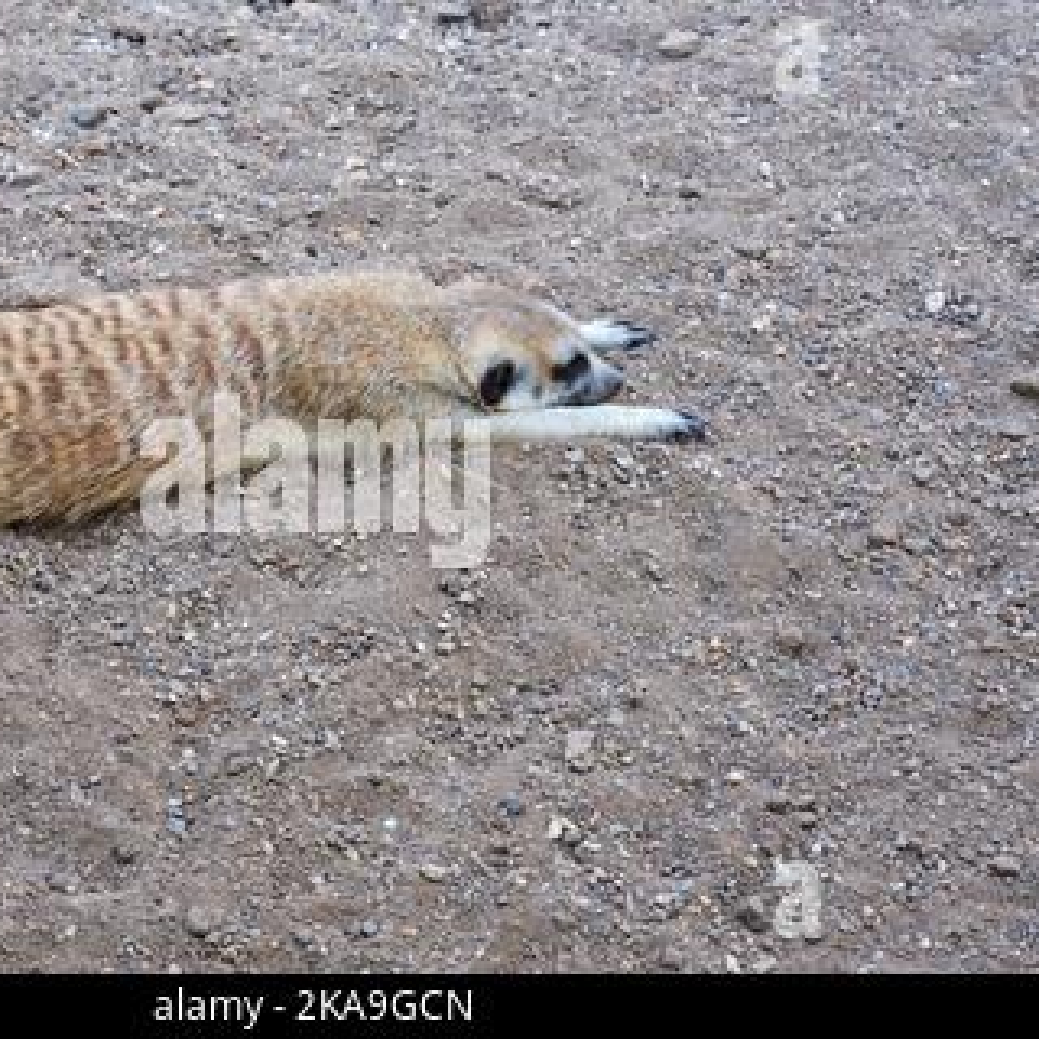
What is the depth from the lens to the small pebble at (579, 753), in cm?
226.6
